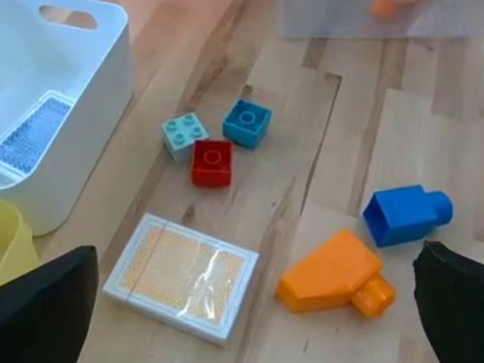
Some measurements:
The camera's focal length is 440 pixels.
The blue brick seen at x=407, y=210 would linger in the frame longest under a pan in which direction, right or left?
right
To hold on to the blue brick seen at x=407, y=210 with a single half-width crop, which side should I cut away, right or left?
left
